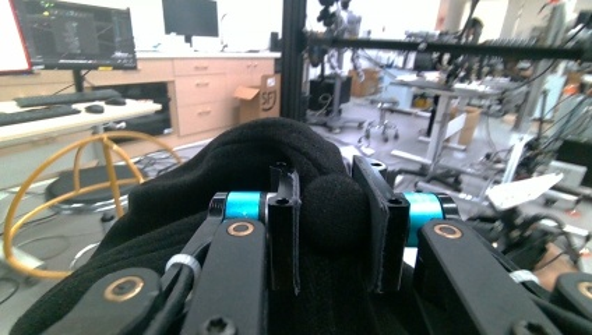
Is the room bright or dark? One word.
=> Bright
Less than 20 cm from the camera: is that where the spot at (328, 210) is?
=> Yes
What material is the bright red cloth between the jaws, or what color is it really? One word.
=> Black
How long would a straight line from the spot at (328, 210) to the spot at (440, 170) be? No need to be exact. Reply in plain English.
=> About 257 cm apart.
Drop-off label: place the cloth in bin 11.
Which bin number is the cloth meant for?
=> The cloth is meant for bin 11.
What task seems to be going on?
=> The gripper seems to be picking up or handling a piece of black fabric.
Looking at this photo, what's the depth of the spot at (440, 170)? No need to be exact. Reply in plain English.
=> 239 cm or so.
